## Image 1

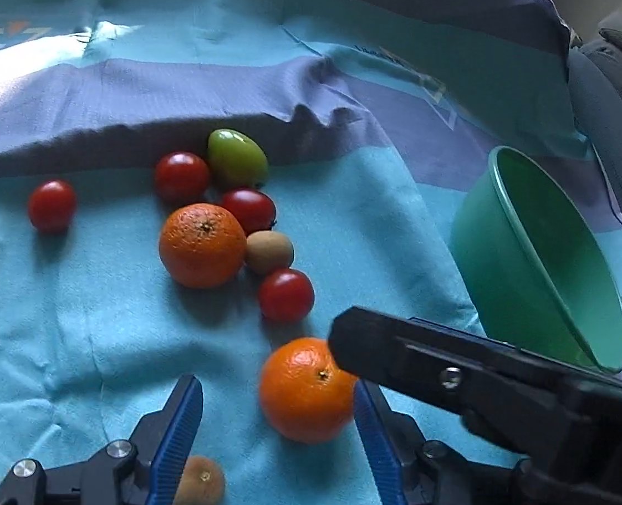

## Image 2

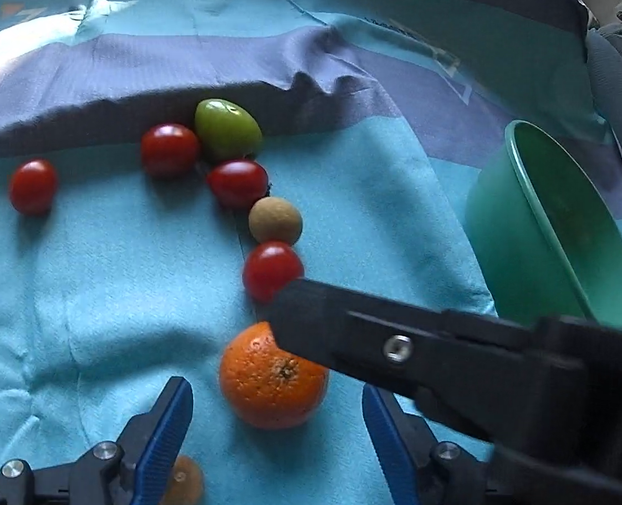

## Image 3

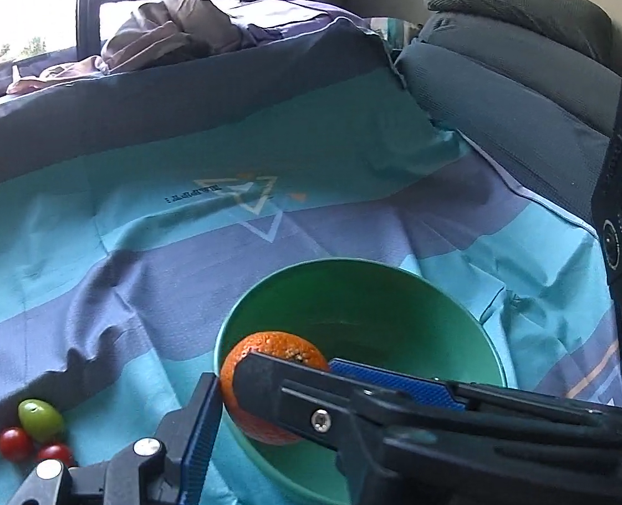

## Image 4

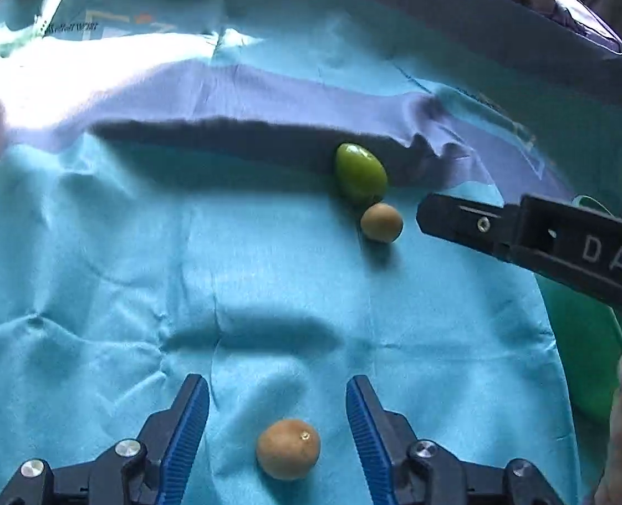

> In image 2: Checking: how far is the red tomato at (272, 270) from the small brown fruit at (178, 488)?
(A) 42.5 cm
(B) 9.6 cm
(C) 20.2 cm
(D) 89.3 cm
B
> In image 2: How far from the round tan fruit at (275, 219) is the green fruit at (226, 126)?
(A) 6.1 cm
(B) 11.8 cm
A
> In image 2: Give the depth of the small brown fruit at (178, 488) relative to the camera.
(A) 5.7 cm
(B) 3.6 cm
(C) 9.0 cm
C
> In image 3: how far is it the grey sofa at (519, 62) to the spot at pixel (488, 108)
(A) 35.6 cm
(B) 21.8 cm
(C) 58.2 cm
B
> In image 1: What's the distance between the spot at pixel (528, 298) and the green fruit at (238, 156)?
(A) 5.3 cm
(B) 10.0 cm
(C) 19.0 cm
C
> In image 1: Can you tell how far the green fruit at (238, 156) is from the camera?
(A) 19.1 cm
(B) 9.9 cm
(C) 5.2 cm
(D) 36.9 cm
A
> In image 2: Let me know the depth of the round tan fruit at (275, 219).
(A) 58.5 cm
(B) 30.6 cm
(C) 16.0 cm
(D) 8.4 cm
C
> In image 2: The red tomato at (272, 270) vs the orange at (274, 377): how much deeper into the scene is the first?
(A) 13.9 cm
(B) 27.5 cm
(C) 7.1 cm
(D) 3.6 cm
D
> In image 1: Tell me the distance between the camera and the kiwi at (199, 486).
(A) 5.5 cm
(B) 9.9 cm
B
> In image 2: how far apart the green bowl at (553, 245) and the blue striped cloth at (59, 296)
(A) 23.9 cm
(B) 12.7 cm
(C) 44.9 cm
A
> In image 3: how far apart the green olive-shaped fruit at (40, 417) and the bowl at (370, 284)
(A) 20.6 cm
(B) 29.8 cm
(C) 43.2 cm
B
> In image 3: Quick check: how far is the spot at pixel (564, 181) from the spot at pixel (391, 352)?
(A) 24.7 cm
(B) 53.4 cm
B
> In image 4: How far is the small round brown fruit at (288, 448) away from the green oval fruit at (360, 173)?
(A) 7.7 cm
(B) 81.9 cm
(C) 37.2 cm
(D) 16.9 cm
D
